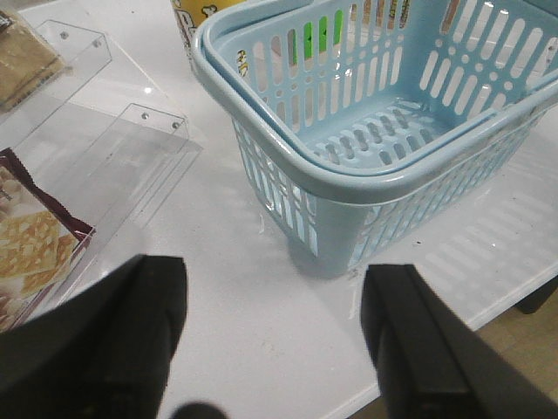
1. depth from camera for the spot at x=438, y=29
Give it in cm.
48.6
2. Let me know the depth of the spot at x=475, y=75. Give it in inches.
18.6
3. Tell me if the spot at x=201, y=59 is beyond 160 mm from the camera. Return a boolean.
true
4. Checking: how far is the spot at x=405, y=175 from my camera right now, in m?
0.258
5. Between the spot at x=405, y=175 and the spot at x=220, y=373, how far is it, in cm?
23.3
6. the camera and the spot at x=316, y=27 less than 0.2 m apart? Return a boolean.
false
